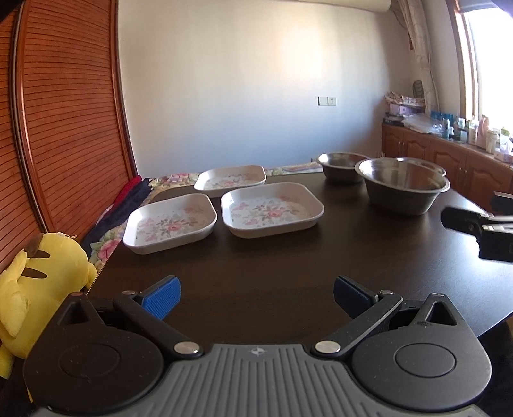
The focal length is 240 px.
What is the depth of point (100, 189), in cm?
90.9
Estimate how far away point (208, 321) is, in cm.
21.0
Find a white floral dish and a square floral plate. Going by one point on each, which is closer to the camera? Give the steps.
White floral dish: at (237, 174), depth ≈ 56.7 cm
Square floral plate: at (280, 207), depth ≈ 39.7 cm
Depths: 39.7 < 56.7
Closer to the camera: square floral plate
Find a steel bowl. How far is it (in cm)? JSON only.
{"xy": [401, 180], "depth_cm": 40.1}
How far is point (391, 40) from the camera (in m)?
1.570
